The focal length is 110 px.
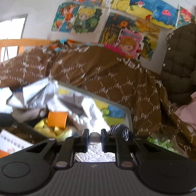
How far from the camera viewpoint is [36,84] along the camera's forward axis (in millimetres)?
245

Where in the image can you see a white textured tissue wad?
[94, 153]

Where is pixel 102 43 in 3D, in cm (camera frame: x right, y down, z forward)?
(4.6, -53.2, 99.3)

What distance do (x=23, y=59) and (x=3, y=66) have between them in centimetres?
11.2

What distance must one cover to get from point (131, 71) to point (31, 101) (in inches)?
20.57

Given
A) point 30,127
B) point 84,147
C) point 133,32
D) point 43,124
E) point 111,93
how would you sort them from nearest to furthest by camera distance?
point 84,147 < point 30,127 < point 43,124 < point 111,93 < point 133,32

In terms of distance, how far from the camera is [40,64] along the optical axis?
478mm

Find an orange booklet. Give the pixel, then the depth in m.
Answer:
[5,147], 0.124 m

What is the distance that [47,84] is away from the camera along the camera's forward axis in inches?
10.64

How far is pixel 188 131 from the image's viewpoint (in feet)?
0.97

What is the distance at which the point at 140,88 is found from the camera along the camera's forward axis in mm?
500

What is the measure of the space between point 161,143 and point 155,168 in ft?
0.85

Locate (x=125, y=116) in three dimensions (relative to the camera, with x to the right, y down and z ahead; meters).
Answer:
(0.103, 0.066, 0.401)

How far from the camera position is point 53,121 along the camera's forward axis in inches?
8.59

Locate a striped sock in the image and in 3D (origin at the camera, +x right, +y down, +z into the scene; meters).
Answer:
[119,130], at (0.059, 0.087, 0.288)

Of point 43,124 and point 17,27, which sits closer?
point 43,124

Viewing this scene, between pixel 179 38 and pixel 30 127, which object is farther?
pixel 179 38

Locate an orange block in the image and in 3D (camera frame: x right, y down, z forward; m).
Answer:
(57, 119), at (-0.085, 0.044, 0.221)

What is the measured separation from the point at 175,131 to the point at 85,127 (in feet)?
1.16

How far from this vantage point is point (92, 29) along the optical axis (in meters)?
0.96

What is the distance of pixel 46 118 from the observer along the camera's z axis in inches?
9.07

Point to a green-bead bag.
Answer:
(161, 143)
